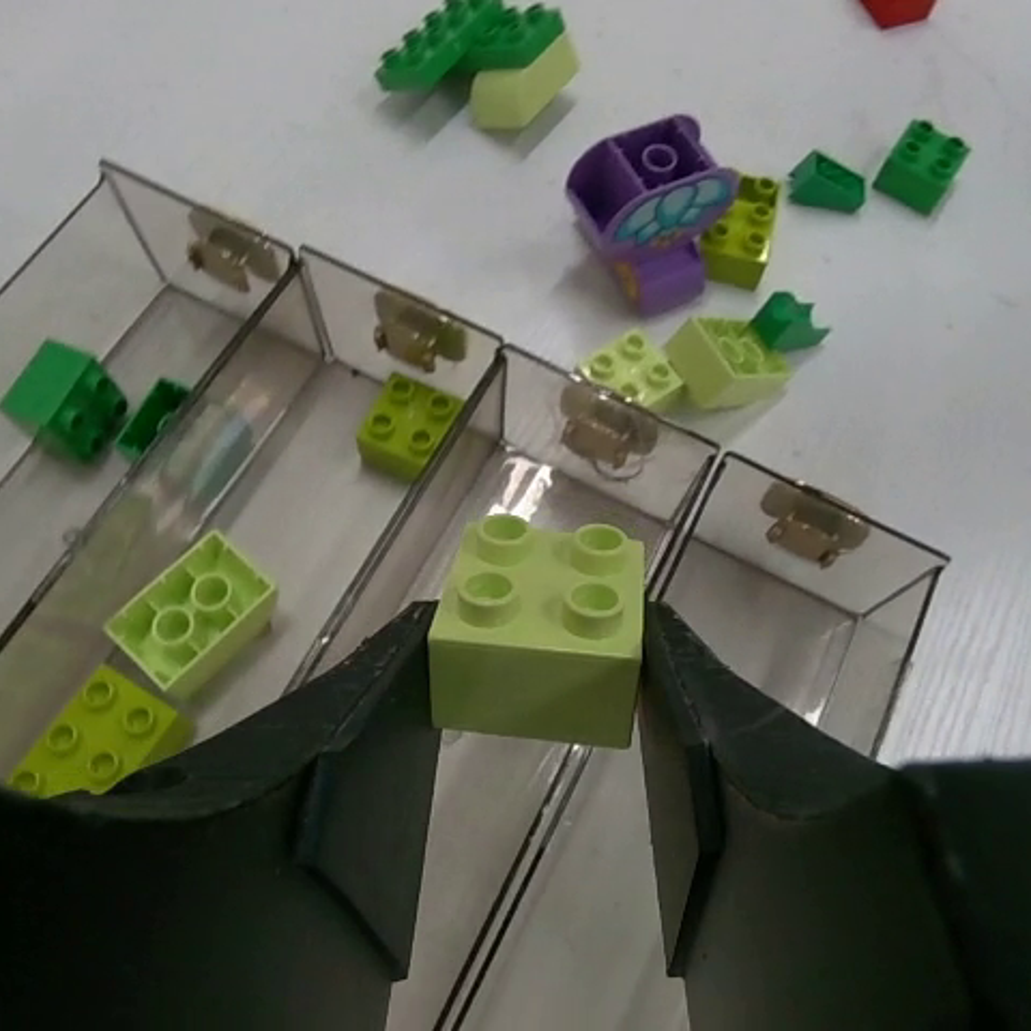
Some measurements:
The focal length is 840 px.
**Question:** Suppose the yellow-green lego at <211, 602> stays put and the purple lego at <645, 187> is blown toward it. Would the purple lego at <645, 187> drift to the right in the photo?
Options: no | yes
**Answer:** no

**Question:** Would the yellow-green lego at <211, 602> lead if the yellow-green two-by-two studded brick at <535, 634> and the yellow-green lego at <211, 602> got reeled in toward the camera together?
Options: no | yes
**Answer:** no

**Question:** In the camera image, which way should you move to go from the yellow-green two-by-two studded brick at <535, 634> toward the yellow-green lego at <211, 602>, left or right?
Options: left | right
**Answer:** left

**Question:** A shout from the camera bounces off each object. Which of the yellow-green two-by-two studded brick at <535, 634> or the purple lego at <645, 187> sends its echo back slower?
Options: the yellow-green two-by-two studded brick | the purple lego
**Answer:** the purple lego

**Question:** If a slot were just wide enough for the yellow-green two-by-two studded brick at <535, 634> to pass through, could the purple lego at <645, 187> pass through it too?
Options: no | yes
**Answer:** no

